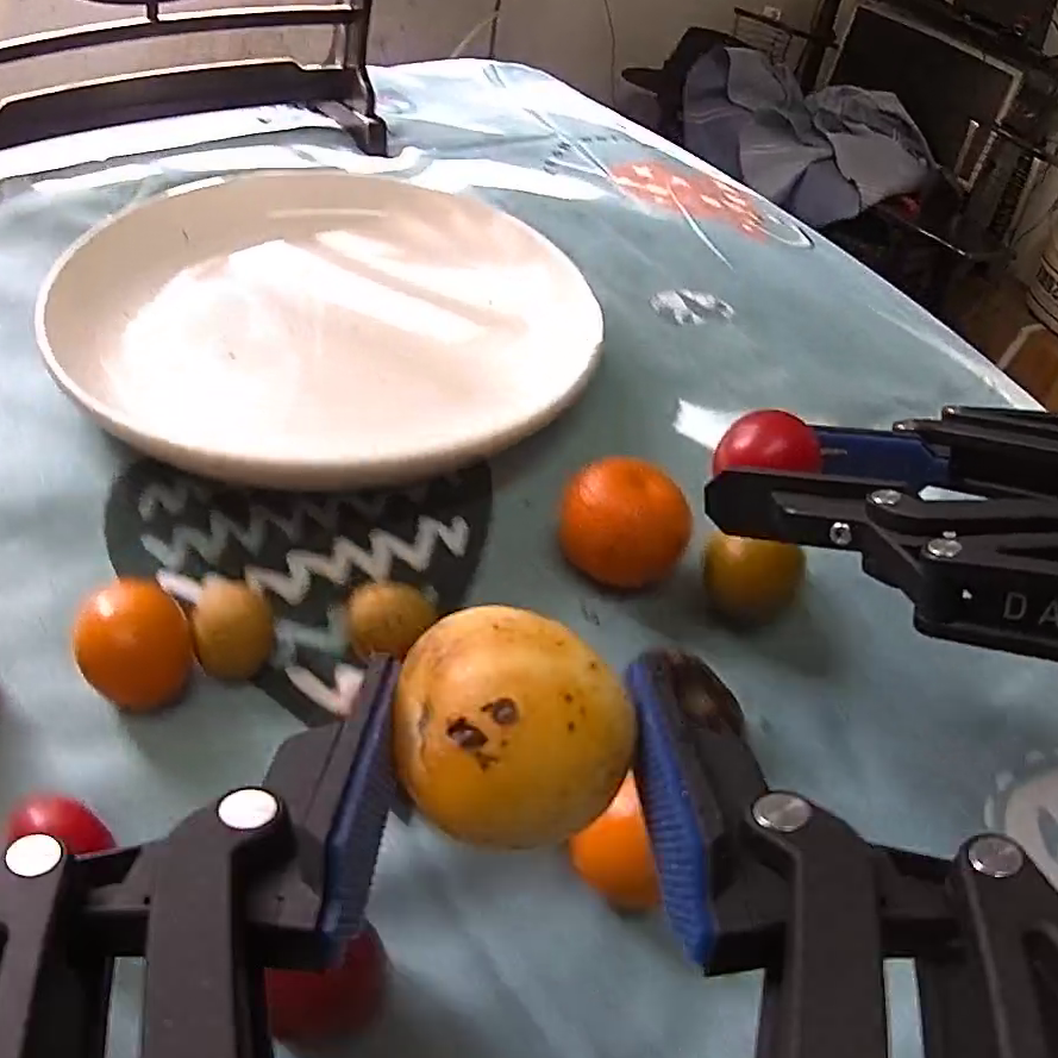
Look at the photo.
[request] How much is the width of the yellow fruit near column 514, row 732? (Unit: millimetres) Leave out the unit.
[reply] 35
[request] which one closer to camera, the yellow fruit near column 514, row 732 or the red tomato near column 765, row 437?
[reply] yellow fruit
